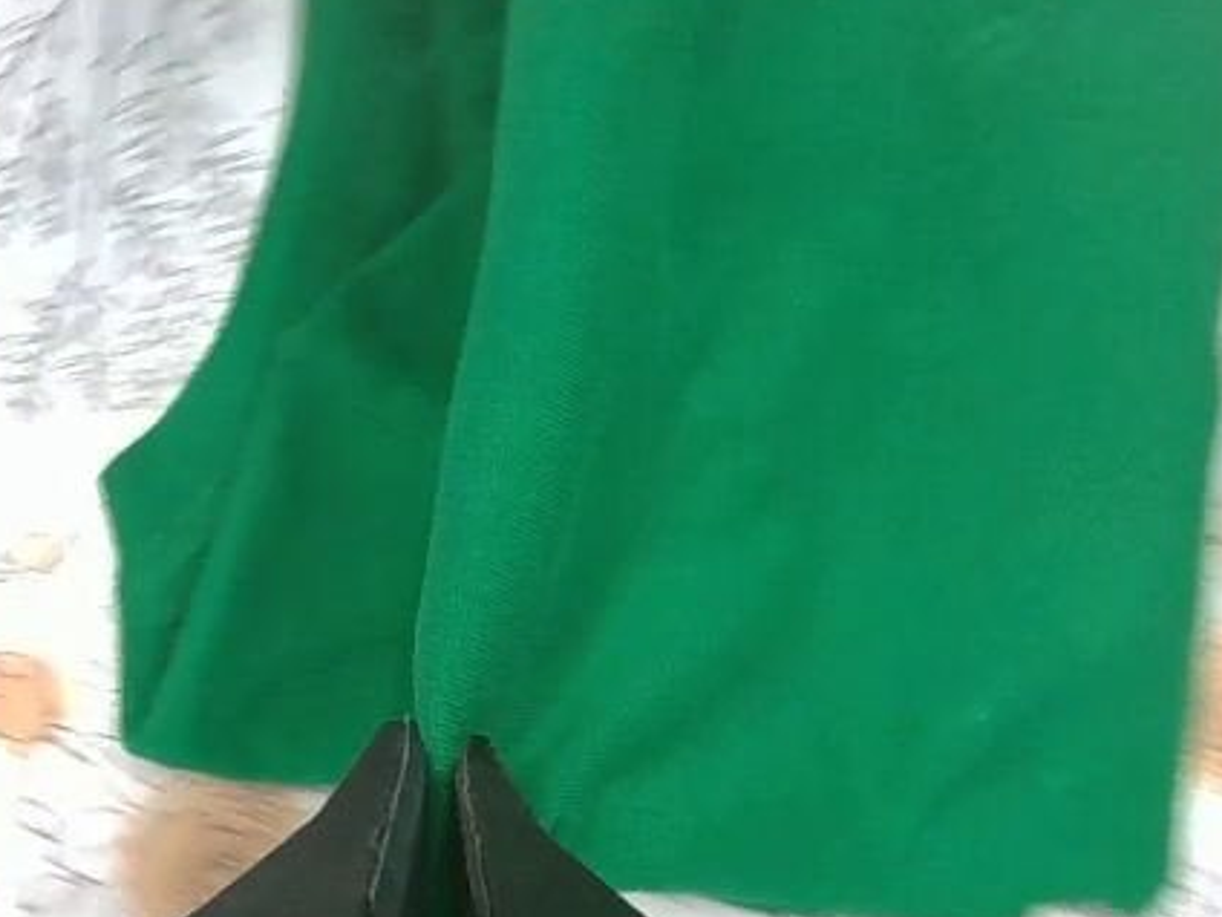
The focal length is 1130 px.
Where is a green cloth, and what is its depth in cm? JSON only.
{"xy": [693, 413], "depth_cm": 20.3}
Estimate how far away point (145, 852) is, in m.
0.230
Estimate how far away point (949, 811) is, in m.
0.229
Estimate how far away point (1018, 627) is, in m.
0.229
